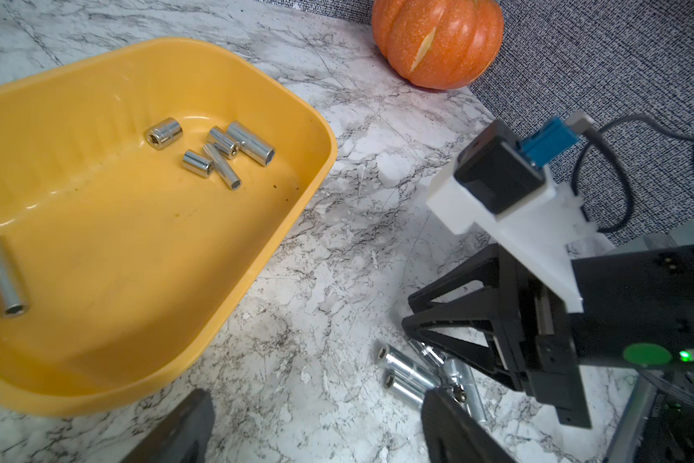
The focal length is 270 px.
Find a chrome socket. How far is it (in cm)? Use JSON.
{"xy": [164, 133], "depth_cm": 22.0}
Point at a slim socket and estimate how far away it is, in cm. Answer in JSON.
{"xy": [224, 169], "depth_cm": 22.6}
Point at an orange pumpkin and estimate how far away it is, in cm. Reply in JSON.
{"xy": [439, 34], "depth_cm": 39.2}
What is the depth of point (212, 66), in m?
0.234
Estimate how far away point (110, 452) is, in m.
0.133
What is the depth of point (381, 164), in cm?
32.6
